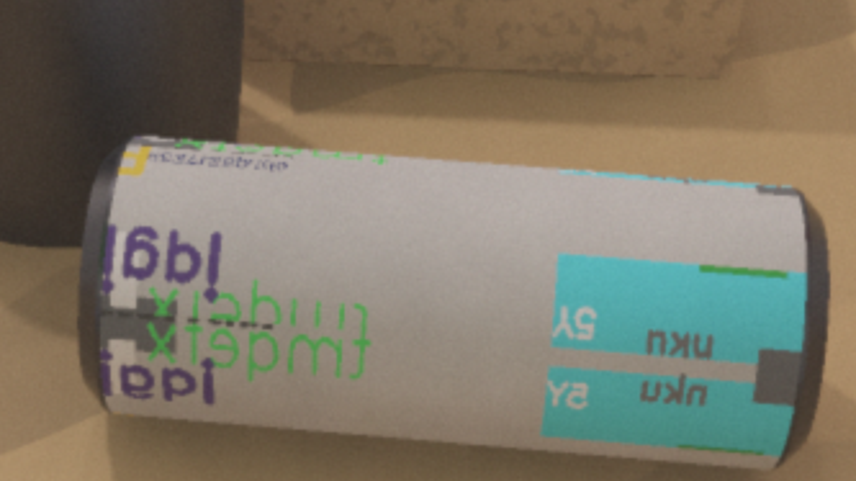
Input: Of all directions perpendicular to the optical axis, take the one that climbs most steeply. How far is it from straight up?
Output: 38°.
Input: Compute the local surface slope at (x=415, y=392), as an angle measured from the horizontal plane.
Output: 90°.
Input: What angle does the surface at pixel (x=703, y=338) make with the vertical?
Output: 34°.
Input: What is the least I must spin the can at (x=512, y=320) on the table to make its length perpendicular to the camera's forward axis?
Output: 3°.
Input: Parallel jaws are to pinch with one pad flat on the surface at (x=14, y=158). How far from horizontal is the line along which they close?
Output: 2°.
